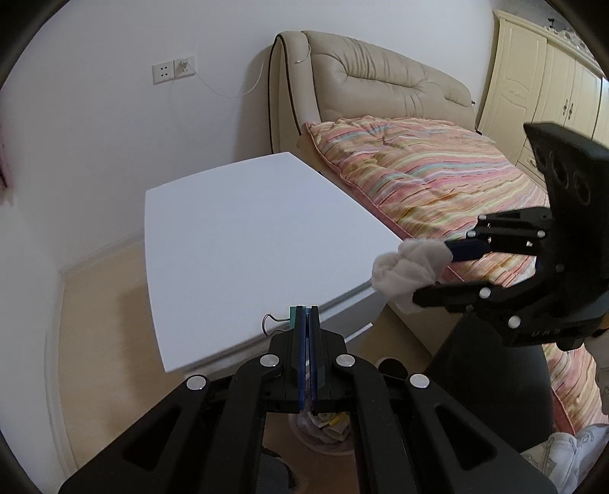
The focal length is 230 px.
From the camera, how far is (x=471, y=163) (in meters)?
0.736

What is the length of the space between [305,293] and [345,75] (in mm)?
891

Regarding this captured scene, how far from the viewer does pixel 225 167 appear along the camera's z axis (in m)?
0.462

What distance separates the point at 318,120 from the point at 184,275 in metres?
0.758

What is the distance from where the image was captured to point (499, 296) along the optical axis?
3.83 inches

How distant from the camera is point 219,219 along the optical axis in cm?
33.5

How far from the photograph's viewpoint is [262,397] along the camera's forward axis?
65 millimetres

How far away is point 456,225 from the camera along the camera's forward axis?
1.564 ft

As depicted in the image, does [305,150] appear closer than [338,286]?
No

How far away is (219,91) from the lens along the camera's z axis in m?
0.727

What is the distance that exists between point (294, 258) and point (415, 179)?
1.562 ft

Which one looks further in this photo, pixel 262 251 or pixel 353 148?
pixel 353 148

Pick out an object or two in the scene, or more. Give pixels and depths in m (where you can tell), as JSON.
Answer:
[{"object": "beige headboard", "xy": [373, 79], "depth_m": 0.770}, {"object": "wad", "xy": [405, 268], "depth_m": 0.141}, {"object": "white table", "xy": [247, 235], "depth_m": 0.315}, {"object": "striped quilt", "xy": [437, 171], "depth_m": 0.600}, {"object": "cream wardrobe", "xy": [540, 87]}, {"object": "small teal binder clip", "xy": [292, 318]}]

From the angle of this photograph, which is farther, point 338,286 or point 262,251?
point 262,251

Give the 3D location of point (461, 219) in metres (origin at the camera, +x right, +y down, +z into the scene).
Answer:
(0.393, -0.096, 0.493)

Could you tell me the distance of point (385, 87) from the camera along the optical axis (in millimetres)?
793

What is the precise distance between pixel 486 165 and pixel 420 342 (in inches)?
34.36

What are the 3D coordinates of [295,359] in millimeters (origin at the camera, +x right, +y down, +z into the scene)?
(-4, 38, 81)
